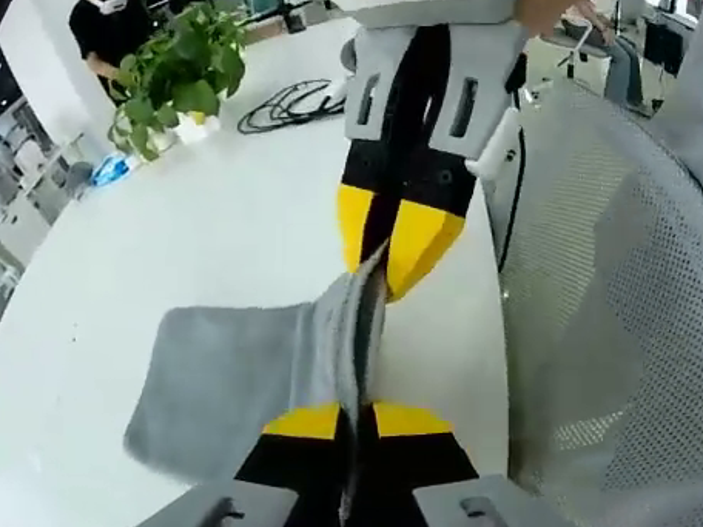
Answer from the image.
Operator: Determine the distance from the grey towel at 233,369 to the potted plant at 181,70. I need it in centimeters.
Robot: About 56.9 centimeters apart.
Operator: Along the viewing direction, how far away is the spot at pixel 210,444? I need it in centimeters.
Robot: Looks like 24.9 centimeters.
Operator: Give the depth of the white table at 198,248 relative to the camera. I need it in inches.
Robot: Looks like 16.6 inches.
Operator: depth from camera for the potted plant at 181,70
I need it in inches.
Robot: Around 19.7 inches.
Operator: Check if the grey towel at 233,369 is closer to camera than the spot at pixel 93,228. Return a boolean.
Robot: true
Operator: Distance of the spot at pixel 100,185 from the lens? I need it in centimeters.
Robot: Roughly 73.9 centimeters from the viewpoint.
